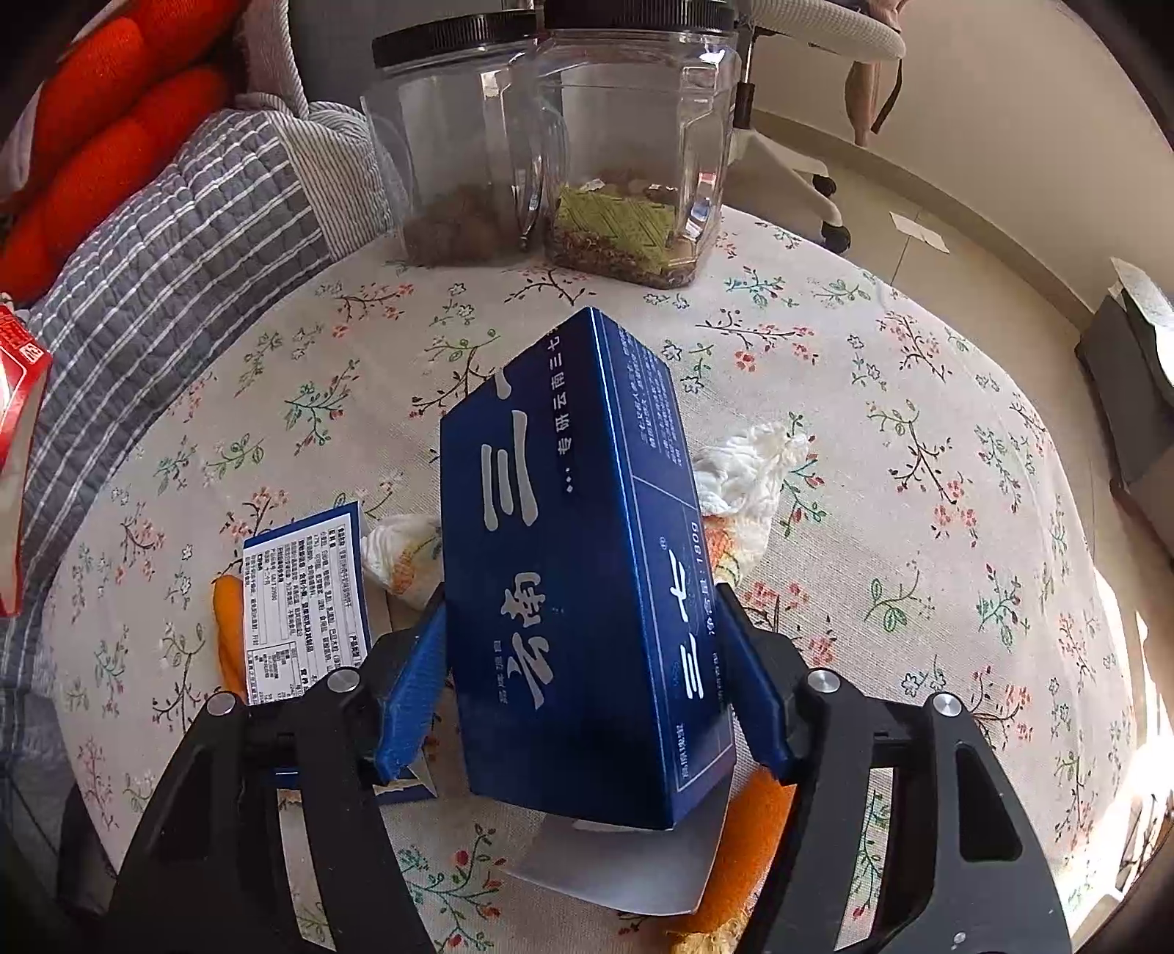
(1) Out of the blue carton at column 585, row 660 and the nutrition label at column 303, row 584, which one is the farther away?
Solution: the nutrition label
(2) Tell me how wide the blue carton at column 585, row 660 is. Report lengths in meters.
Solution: ~0.062 m
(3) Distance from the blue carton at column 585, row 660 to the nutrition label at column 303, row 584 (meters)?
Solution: ~0.110 m
